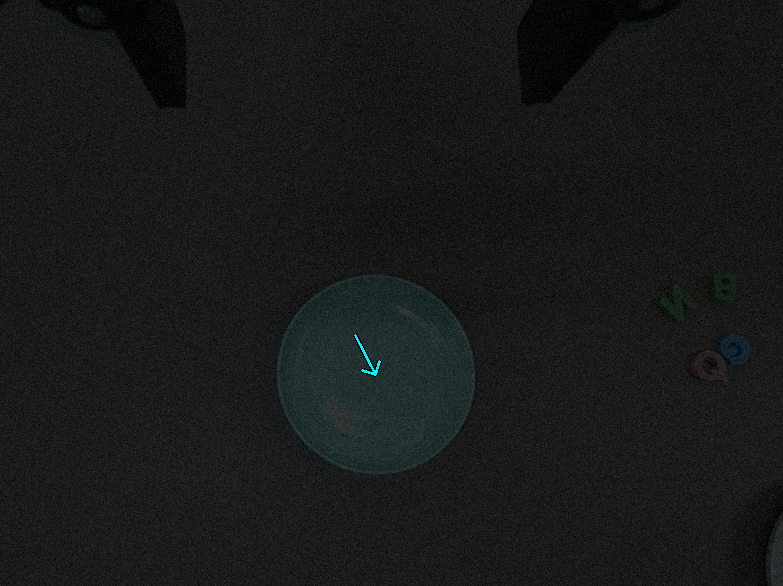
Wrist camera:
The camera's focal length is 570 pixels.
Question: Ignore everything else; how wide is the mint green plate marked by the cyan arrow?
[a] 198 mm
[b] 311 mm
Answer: a

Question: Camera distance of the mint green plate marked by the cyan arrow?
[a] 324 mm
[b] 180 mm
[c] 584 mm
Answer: c

